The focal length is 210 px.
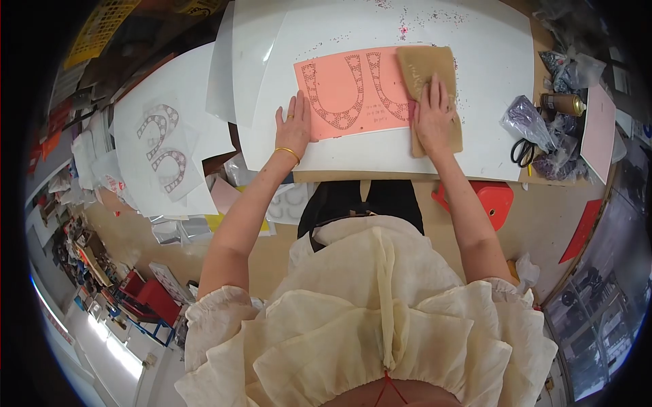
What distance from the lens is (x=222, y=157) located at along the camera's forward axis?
69.9cm

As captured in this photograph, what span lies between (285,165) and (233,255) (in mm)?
201

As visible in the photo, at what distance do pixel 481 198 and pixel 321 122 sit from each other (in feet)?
2.868

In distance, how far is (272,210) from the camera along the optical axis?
1351mm

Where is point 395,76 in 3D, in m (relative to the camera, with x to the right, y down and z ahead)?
(0.122, -0.309, 0.409)

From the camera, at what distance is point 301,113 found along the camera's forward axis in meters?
0.435

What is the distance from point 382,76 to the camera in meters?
0.412

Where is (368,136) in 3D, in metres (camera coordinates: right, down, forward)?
(0.062, -0.176, 0.494)

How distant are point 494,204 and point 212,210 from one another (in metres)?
1.298

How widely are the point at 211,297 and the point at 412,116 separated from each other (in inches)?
20.82

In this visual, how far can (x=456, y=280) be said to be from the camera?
208 mm

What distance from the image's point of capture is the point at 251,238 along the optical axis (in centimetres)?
33.9

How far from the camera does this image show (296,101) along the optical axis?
0.442 metres

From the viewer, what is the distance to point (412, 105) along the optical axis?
0.429 m

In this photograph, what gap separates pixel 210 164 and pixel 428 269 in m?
0.801

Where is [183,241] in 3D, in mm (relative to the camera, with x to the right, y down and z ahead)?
(-1674, 350, 1676)

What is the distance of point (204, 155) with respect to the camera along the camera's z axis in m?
0.555
